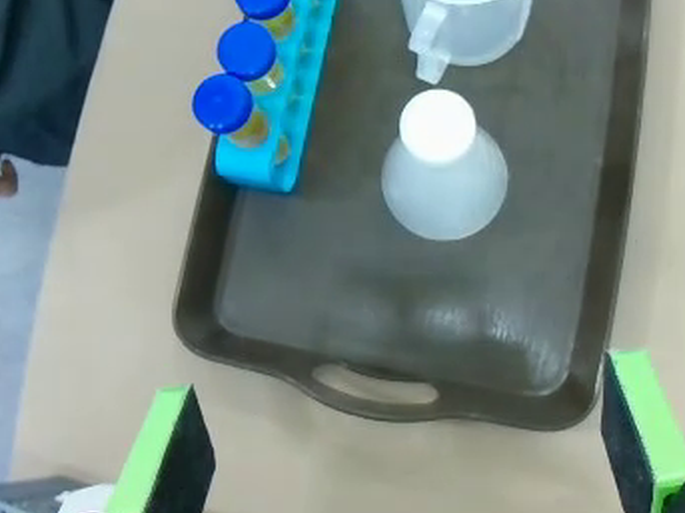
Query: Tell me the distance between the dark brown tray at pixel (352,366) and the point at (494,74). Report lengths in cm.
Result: 22.6cm.
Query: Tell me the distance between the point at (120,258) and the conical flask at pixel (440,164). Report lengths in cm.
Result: 27.9cm.
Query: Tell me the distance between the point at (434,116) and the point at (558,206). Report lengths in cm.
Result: 16.4cm.
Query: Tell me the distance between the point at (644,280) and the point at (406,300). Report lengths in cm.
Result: 16.5cm.
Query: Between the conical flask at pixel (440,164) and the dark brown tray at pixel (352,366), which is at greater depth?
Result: The dark brown tray.
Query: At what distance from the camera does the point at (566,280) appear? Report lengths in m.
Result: 0.472m.
